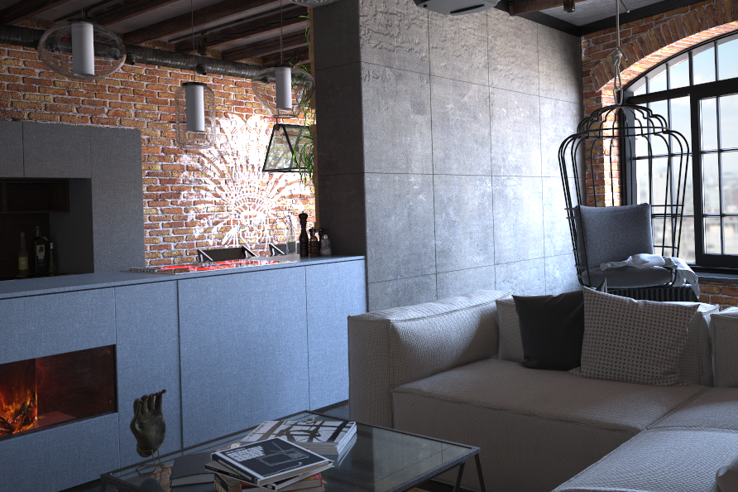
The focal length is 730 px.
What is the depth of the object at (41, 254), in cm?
572.3
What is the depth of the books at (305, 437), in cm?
228.3
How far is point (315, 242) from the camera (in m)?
4.49
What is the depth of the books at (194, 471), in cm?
203.5
